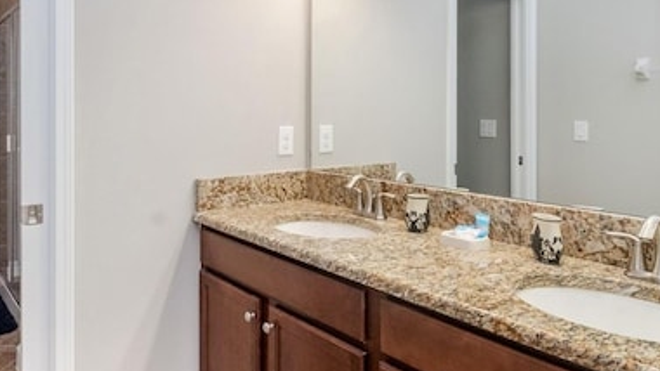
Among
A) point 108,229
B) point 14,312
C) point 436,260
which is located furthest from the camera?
point 14,312

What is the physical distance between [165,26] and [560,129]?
132cm

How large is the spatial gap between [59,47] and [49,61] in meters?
0.06

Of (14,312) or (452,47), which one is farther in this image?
(14,312)

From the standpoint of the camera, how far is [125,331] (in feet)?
6.05

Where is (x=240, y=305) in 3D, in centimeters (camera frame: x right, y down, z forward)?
(-30, 39, 177)

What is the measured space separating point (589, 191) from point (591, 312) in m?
0.36

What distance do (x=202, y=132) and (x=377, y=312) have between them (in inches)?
39.4

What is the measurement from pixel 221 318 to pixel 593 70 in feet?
4.58

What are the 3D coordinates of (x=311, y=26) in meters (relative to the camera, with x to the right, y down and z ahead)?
(-0.08, -0.67, 2.20)

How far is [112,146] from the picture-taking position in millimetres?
1737

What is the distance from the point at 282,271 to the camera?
5.19 feet

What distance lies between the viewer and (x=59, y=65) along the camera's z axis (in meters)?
1.59

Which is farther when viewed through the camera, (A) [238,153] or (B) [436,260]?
(A) [238,153]

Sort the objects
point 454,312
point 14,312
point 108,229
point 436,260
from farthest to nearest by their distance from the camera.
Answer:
point 14,312 → point 108,229 → point 436,260 → point 454,312

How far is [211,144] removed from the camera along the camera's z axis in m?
1.98

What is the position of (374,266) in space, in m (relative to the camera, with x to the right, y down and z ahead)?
(0.10, 0.19, 1.33)

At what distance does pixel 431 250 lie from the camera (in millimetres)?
1517

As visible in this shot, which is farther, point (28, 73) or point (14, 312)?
point (14, 312)

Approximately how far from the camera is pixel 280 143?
2186mm

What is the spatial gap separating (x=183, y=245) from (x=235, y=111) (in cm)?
54

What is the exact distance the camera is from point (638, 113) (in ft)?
4.78

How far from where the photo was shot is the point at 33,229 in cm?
167
